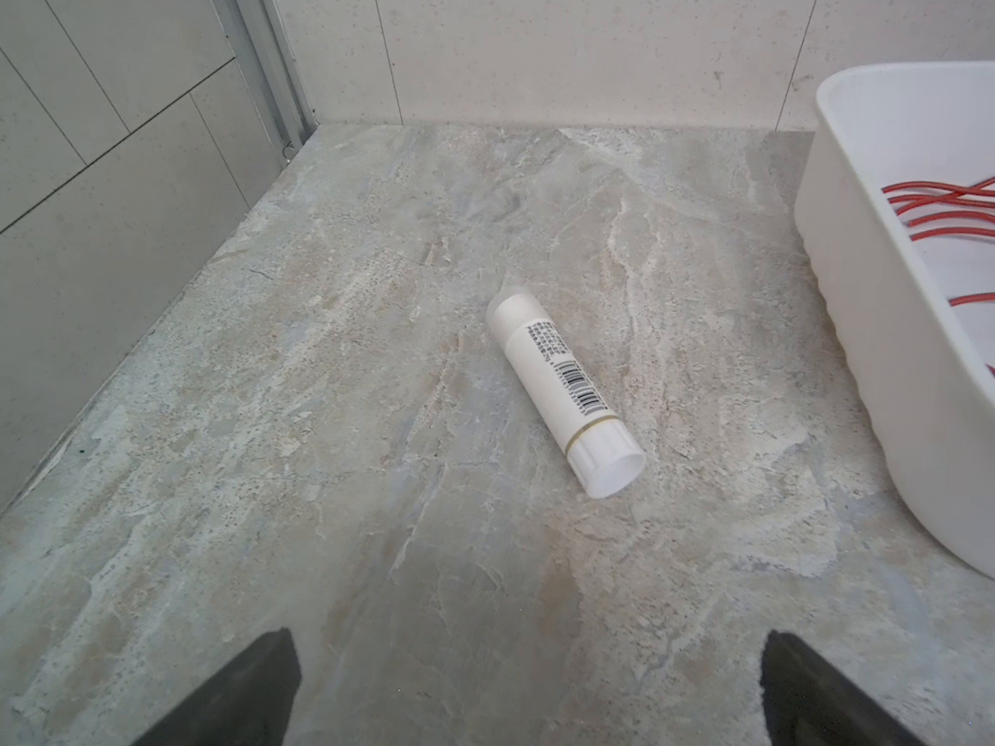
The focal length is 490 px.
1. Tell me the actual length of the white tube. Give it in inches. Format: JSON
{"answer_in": 3.9}
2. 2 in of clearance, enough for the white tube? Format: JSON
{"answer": true}
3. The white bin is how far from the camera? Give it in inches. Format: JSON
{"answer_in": 5.6}
